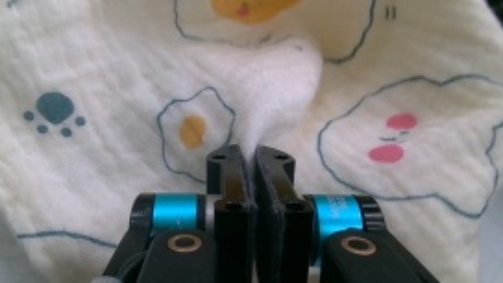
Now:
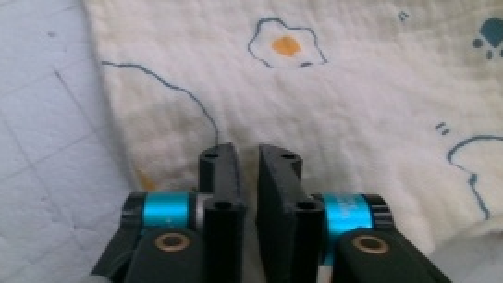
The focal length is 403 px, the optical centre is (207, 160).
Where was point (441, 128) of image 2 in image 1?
hidden
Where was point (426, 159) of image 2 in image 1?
hidden
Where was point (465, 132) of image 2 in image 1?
hidden
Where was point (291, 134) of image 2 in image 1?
hidden
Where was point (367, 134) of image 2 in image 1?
hidden
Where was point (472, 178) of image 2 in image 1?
hidden
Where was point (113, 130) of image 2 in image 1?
out of view
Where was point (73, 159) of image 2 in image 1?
out of view
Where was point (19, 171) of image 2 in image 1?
out of view
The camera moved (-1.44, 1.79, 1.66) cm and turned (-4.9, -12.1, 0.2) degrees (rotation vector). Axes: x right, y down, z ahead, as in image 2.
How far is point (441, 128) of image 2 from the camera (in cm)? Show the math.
Same point in image 1: hidden, so can't triangulate
Depth ≈ 12.6 cm
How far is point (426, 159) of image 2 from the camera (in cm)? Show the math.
Same point in image 1: hidden, so can't triangulate
Depth ≈ 11.6 cm
